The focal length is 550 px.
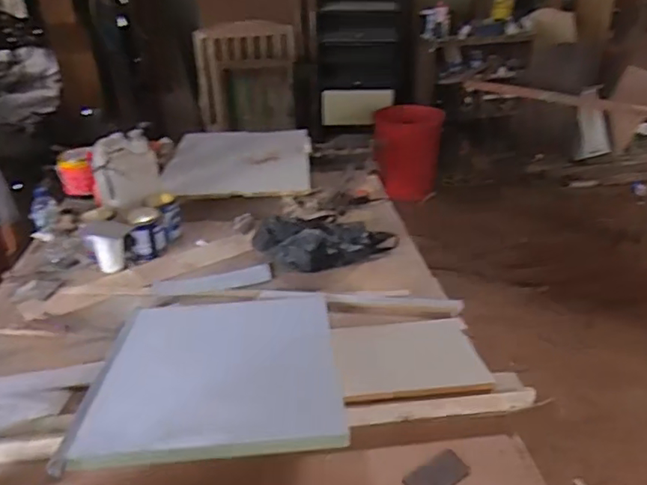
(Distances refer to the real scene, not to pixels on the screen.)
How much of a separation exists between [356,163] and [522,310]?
1.07 meters

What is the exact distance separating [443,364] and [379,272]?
1.578 ft

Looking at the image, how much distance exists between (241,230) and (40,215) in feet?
1.94

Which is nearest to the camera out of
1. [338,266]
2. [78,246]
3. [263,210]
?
[338,266]

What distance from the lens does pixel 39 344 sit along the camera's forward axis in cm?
134.3

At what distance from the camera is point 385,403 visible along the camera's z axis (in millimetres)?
1040

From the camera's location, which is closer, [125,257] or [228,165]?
[125,257]

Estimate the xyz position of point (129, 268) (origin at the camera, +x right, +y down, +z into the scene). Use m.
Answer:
(-0.571, 0.076, 1.629)

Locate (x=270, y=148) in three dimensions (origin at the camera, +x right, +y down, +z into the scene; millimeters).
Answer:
(-221, -393, 2319)

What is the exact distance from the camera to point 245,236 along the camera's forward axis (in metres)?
1.75

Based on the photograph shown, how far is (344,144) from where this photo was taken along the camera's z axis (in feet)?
7.72

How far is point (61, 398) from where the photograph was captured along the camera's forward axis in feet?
3.60

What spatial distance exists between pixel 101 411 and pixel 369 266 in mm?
843

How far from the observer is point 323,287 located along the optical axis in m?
1.50

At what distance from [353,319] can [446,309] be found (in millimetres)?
244

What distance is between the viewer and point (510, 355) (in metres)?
2.61

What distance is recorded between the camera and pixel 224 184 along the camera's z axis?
2022 millimetres

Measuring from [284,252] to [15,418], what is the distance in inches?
29.78

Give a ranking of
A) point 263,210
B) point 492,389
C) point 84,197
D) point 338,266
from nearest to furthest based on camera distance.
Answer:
point 492,389 < point 338,266 < point 263,210 < point 84,197

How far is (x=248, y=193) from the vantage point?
2000 millimetres

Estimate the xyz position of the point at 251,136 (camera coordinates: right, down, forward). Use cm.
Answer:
(-31.6, -46.8, 244.7)

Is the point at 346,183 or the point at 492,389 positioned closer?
the point at 492,389

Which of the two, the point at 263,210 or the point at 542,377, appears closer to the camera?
the point at 263,210
